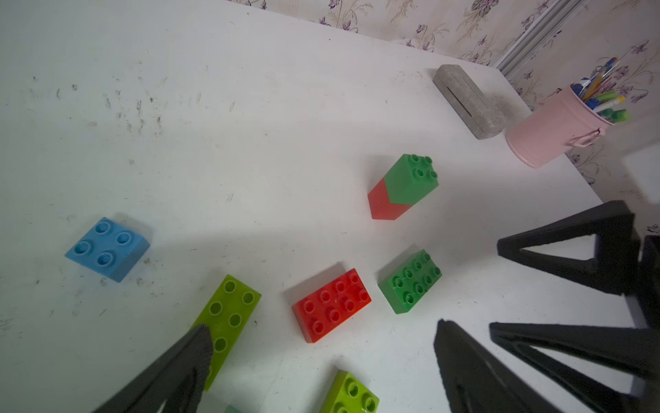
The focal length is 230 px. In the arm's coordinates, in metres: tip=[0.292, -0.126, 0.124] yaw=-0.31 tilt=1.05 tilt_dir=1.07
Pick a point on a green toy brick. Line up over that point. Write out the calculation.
Green toy brick: at (411, 178)
Spot straight below the gripper: (283, 345)
Error right in the picture ≈ 0.095 m
Error up in the picture ≈ 0.125 m
Picture right, in the arm's axes = (cos(yaw), sin(yaw)) = (cos(-0.31), sin(-0.31)) = (0.952, -0.305)
Picture up, in the arm's axes = (-sin(yaw), cos(yaw)) = (0.305, 0.952)
Move = error right · picture right + error up · picture up = 0.095 · (0.952, -0.305) + 0.125 · (0.305, 0.952) = (0.129, 0.090) m
New position = tip + move = (0.292, -0.126) + (0.129, 0.090) = (0.421, -0.036) m
Distance to move = √(0.129² + 0.090²) = 0.157 m
Lined up already (within 0.02 m)? 0.157 ≥ 0.02, so no
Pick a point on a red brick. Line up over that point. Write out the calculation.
Red brick: at (338, 300)
Spot straight below the gripper: (283, 345)
Error right in the picture ≈ 0.041 m
Error up in the picture ≈ 0.032 m
Picture right, in the arm's axes = (cos(yaw), sin(yaw)) = (cos(-0.31), sin(-0.31)) = (0.952, -0.305)
Picture up, in the arm's axes = (-sin(yaw), cos(yaw)) = (0.305, 0.952)
Move = error right · picture right + error up · picture up = 0.041 · (0.952, -0.305) + 0.032 · (0.305, 0.952) = (0.049, 0.018) m
New position = tip + move = (0.292, -0.126) + (0.049, 0.018) = (0.341, -0.108) m
Distance to move = √(0.049² + 0.018²) = 0.052 m
Lined up already (within 0.02 m)? 0.052 ≥ 0.02, so no
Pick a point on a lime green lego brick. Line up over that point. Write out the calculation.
Lime green lego brick: at (225, 314)
Spot straight below the gripper: (283, 345)
Error right in the picture ≈ -0.048 m
Error up in the picture ≈ 0.017 m
Picture right, in the arm's axes = (cos(yaw), sin(yaw)) = (cos(-0.31), sin(-0.31)) = (0.952, -0.305)
Picture up, in the arm's axes = (-sin(yaw), cos(yaw)) = (0.305, 0.952)
Move = error right · picture right + error up · picture up = -0.048 · (0.952, -0.305) + 0.017 · (0.305, 0.952) = (-0.041, 0.031) m
New position = tip + move = (0.292, -0.126) + (-0.041, 0.031) = (0.251, -0.095) m
Distance to move = √((-0.041)² + 0.031²) = 0.051 m
Lined up already (within 0.02 m)? 0.051 ≥ 0.02, so no
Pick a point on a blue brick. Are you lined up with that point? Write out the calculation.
Blue brick: at (111, 247)
Spot straight below the gripper: (283, 345)
Error right in the picture ≈ -0.132 m
Error up in the picture ≈ 0.055 m
Picture right, in the arm's axes = (cos(yaw), sin(yaw)) = (cos(-0.31), sin(-0.31)) = (0.952, -0.305)
Picture up, in the arm's axes = (-sin(yaw), cos(yaw)) = (0.305, 0.952)
Move = error right · picture right + error up · picture up = -0.132 · (0.952, -0.305) + 0.055 · (0.305, 0.952) = (-0.109, 0.093) m
New position = tip + move = (0.292, -0.126) + (-0.109, 0.093) = (0.183, -0.033) m
Distance to move = √((-0.109)² + 0.093²) = 0.143 m
Lined up (within 0.02 m)? 0.143 ≥ 0.02, so no
